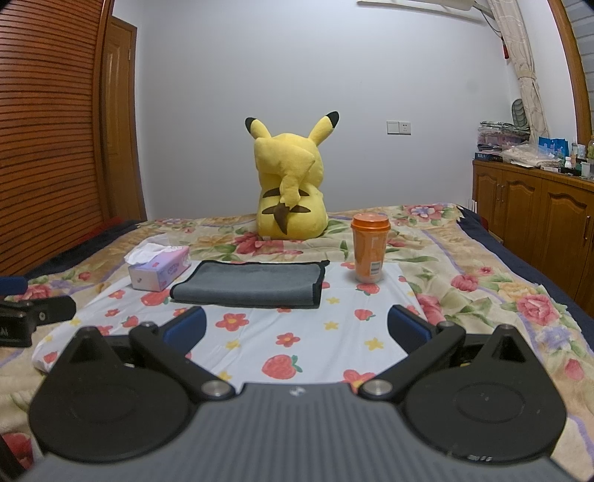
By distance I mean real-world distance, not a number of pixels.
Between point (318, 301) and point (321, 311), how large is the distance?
2.3 cm

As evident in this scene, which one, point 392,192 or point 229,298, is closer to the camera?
point 229,298

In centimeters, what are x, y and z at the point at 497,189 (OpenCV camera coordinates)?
(124.8, -34.1, 137.0)

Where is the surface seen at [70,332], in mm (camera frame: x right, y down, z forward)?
(-433, 169, 366)

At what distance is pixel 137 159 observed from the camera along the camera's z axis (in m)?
1.839

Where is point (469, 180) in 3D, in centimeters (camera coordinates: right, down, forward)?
(125.3, -46.2, 170.5)

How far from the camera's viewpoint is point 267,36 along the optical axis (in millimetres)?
1511

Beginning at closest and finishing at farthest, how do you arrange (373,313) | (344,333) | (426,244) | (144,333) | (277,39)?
1. (144,333)
2. (344,333)
3. (373,313)
4. (426,244)
5. (277,39)

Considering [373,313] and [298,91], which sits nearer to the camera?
[373,313]

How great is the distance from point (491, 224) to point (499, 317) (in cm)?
143.0

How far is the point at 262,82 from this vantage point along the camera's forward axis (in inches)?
64.35

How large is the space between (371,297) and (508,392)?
0.473 m

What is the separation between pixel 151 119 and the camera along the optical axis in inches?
69.40

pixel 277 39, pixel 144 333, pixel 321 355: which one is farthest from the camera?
pixel 277 39

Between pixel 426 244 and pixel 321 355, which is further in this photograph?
pixel 426 244

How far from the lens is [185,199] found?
1957mm

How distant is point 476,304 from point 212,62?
206.3cm

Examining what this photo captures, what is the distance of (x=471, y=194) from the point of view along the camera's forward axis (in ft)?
5.693

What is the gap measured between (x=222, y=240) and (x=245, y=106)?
118.9cm

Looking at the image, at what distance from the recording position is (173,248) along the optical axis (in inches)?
25.20

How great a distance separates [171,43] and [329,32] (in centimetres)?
120.6

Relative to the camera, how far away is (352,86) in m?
1.598

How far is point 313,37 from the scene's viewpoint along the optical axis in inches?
58.88
